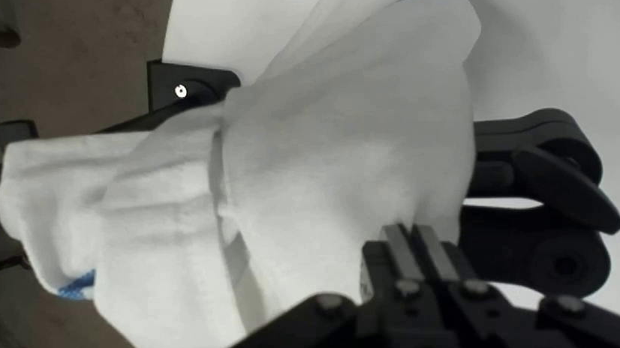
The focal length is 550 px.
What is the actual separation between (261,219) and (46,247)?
0.092 m

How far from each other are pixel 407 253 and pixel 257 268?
0.058 meters

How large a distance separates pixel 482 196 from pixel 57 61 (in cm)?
143.9

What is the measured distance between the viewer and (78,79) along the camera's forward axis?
1.411 meters

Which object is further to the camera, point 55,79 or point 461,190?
point 55,79

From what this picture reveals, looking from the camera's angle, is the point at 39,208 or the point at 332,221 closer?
the point at 332,221

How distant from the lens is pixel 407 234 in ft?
0.540

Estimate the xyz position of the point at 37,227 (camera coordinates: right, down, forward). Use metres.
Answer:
(-0.105, 0.021, 0.211)

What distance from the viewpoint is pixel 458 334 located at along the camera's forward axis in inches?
4.68

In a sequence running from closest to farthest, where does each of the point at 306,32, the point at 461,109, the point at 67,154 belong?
the point at 461,109 → the point at 67,154 → the point at 306,32

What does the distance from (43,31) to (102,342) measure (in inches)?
35.66

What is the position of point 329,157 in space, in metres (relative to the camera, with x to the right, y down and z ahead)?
(0.006, -0.005, 0.179)

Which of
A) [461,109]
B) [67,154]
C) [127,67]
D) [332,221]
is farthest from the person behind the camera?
[127,67]

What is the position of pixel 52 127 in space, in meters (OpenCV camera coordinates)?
(-0.691, -0.123, 1.478)

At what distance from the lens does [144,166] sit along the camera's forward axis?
20.1 cm

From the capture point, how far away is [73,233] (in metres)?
0.211

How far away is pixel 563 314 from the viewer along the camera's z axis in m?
0.117

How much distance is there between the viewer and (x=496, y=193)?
0.619 feet

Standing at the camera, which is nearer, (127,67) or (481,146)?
(481,146)

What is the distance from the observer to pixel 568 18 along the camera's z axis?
38.0 centimetres

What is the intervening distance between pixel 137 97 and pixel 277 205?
4.218ft

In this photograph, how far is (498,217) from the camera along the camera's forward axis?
0.189m

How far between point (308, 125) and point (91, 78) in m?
1.346
